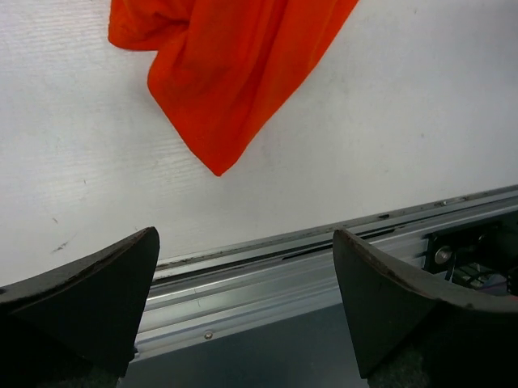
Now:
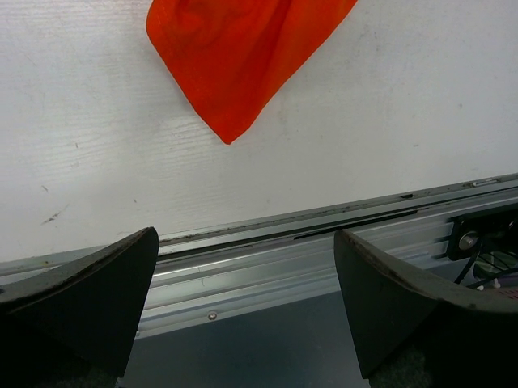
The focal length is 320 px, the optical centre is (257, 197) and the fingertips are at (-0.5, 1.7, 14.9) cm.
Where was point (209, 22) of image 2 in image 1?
[199, 76]
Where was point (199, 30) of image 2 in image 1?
[191, 83]
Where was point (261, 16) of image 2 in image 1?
[244, 69]
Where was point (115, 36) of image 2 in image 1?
[120, 89]
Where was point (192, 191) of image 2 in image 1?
[187, 218]
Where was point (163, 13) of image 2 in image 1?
[161, 71]
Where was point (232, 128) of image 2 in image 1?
[222, 161]
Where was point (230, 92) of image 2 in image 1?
[219, 131]
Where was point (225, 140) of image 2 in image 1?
[216, 172]
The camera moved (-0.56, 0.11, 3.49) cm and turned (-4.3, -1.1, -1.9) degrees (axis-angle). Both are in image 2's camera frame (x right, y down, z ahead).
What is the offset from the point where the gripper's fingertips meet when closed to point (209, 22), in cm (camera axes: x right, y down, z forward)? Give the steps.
In image 1: (199, 76)
Lens distortion: small, but the point shifts too little to triangulate reliably
Estimated depth ≈ 22.1 cm
Right of the camera ≈ -3.4 cm
Down from the camera ≈ -12.3 cm
Offset = (right, down, depth) - fingertips = (-3.4, -12.3, 22.1) - (-0.5, 1.7, 14.9) = (-2.9, -14.0, 7.2) cm
Would closing now pinch that exact spot? no
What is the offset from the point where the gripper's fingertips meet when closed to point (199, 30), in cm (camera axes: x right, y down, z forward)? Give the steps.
In image 1: (191, 83)
Lens distortion: small, but the point shifts too little to triangulate reliably
Estimated depth ≈ 22.2 cm
Right of the camera ≈ -4.1 cm
Down from the camera ≈ -11.8 cm
Offset = (right, down, depth) - fingertips = (-4.1, -11.8, 22.2) - (-0.5, 1.7, 14.9) = (-3.6, -13.5, 7.3) cm
Would closing now pinch that exact spot? no
